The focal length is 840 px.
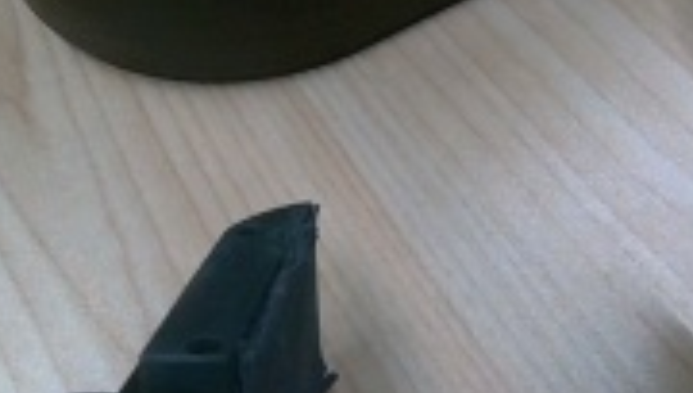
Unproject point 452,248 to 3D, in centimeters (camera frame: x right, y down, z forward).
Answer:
(1.5, 0.7, 11.5)

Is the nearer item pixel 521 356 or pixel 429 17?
pixel 521 356

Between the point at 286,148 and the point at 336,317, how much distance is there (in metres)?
0.029

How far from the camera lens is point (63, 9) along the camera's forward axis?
0.433 ft

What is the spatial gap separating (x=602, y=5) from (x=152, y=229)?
8.0cm

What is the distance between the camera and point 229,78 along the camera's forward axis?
0.133 m

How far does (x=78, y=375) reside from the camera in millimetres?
112

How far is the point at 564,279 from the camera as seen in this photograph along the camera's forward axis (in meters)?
0.111

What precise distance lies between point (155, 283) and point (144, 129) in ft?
0.088

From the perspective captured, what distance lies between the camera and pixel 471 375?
0.106 metres

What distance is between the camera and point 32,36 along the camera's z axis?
14.6 cm

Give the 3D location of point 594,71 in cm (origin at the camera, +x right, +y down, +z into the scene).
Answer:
(3.9, -2.0, 12.9)

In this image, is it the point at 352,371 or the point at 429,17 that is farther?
the point at 429,17

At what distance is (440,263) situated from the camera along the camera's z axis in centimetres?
11.4

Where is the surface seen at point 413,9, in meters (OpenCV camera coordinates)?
(0.011, -0.030, 0.133)

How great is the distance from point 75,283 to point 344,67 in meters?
0.051

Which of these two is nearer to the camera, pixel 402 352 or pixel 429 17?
pixel 402 352

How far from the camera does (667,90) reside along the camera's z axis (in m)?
0.125

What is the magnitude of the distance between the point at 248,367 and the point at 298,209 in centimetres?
2.7

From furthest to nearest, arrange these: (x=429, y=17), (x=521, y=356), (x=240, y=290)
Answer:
(x=429, y=17) → (x=521, y=356) → (x=240, y=290)

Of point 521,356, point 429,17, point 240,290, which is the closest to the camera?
point 240,290

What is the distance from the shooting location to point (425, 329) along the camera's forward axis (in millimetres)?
110

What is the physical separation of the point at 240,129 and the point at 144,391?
0.070 m
